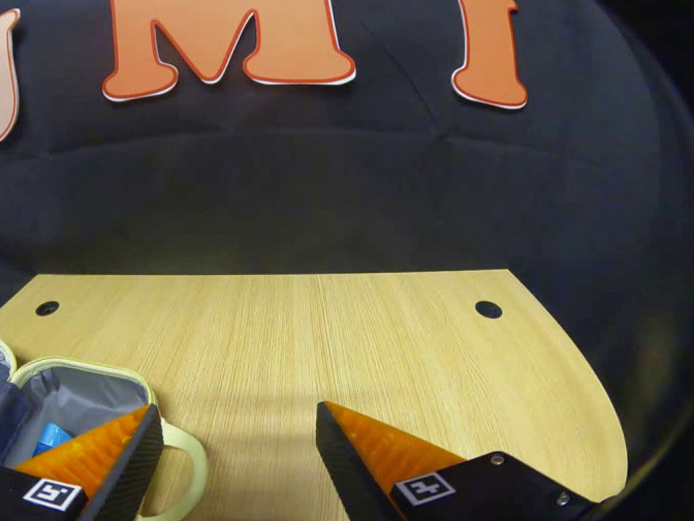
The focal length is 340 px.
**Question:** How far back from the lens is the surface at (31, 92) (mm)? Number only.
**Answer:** 283

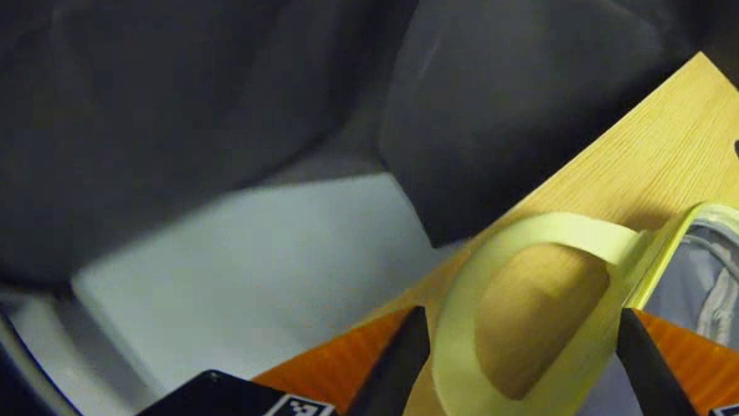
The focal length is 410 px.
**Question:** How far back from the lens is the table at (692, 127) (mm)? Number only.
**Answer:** 345

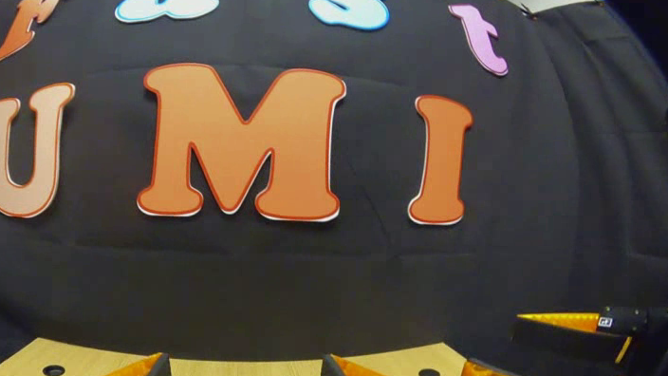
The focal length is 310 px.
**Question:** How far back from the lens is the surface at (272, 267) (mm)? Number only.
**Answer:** 526

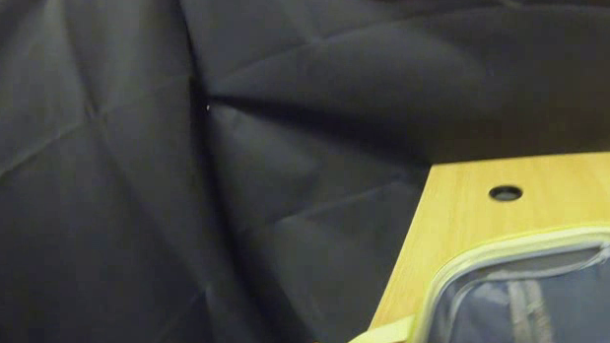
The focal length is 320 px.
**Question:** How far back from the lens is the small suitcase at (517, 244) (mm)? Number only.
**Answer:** 214

